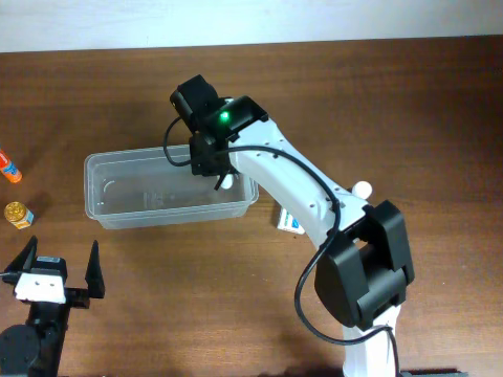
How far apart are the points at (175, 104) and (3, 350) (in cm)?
39.8
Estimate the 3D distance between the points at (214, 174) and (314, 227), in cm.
29.6
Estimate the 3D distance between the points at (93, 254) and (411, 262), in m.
0.445
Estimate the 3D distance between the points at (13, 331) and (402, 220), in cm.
47.7
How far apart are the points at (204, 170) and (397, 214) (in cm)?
35.3
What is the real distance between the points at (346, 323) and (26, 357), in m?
0.382
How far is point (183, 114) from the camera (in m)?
0.692
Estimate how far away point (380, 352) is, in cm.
59.4
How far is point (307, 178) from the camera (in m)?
0.529
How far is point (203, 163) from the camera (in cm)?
78.0
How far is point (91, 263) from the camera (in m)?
0.721
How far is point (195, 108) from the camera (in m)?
0.663
